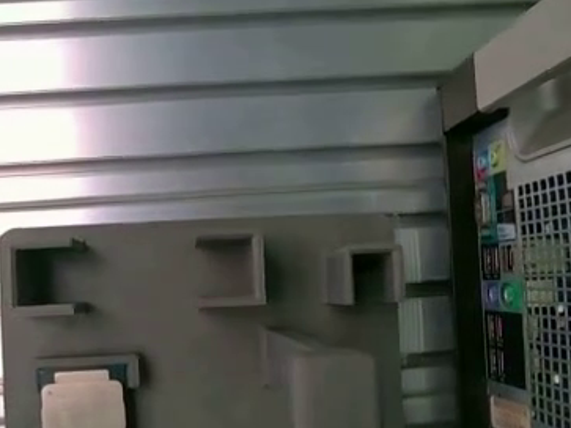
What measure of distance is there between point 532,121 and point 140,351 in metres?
0.22

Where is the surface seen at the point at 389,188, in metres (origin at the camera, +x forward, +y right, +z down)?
(0.368, 0.058, -0.014)

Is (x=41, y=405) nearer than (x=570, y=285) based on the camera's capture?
No

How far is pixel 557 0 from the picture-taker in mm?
256

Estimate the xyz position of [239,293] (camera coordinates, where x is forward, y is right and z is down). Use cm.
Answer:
(34.0, -2.5, 4.3)

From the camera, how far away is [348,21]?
0.37 m

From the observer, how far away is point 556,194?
290 millimetres

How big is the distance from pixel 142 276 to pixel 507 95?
0.650ft

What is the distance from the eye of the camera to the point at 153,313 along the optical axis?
332mm

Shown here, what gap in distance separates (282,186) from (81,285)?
0.411 ft

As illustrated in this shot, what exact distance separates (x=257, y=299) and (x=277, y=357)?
30 millimetres

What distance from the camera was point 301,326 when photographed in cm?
34.5

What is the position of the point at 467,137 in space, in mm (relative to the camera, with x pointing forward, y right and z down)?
(357, 97, -40)

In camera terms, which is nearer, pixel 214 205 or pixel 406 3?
pixel 214 205

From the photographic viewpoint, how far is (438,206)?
37.1 centimetres

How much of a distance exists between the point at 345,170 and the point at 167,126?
0.339 ft

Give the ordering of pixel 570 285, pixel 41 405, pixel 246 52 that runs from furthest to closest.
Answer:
pixel 246 52, pixel 41 405, pixel 570 285

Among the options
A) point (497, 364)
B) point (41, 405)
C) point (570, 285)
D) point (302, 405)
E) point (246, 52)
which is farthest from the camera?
point (246, 52)

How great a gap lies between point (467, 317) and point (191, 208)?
6.35 inches

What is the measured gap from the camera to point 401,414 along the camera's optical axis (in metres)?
0.35

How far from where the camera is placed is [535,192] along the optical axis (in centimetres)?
30.0

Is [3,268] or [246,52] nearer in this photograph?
[3,268]

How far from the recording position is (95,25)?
1.154 ft
